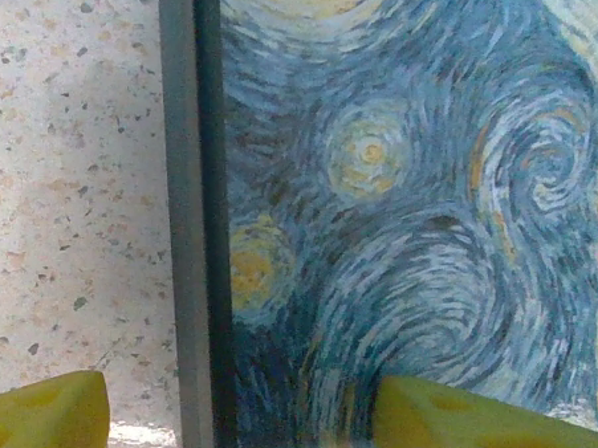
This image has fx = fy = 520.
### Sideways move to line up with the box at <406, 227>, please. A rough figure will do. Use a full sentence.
The side offset from the fingertips to the box at <406, 227> works out to 1 in right.

